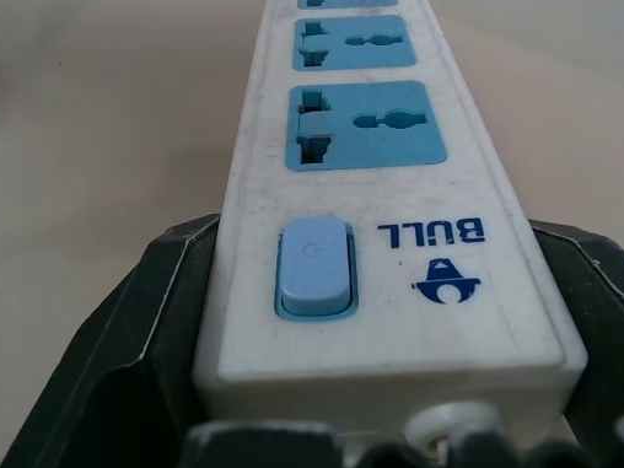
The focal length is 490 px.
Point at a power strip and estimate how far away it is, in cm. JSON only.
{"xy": [383, 304], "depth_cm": 7.0}
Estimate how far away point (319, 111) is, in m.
0.114
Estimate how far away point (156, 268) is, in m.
0.068
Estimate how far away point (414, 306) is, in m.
0.069
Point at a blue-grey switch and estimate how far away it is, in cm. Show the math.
Position in the image: (313, 284)
Endpoints: (279, 267), (349, 267)
Span in pixels = 349 - 279 = 70 px
True span ≈ 1.0 cm
Distance = focal length * true span / span in pixels = 490 * 1.0 / 70 = 7.0 cm
